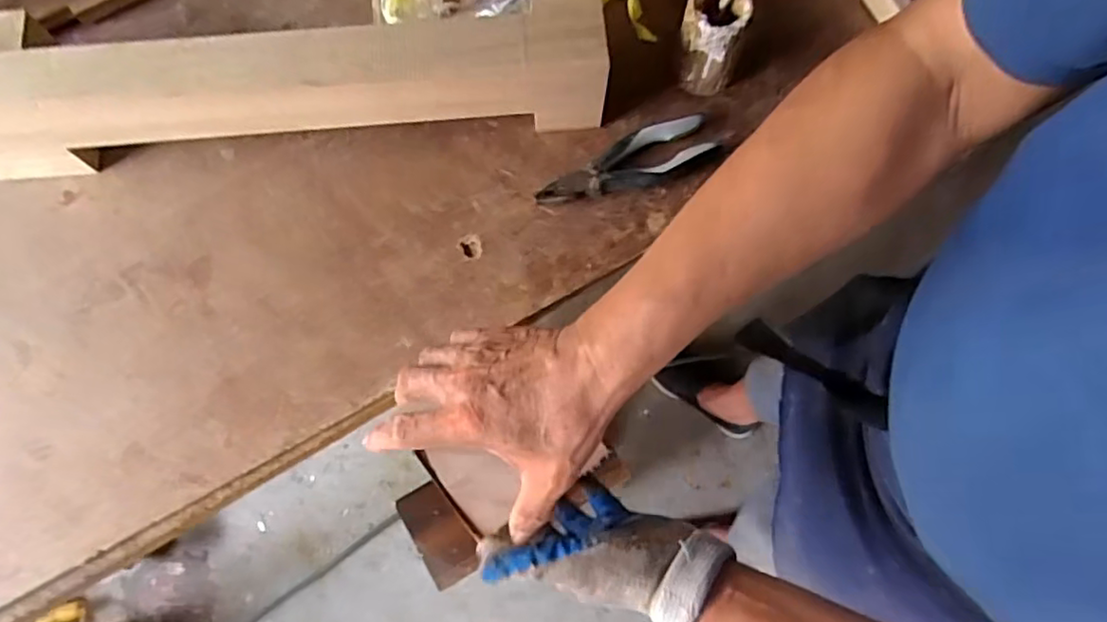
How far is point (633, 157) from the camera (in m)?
0.631
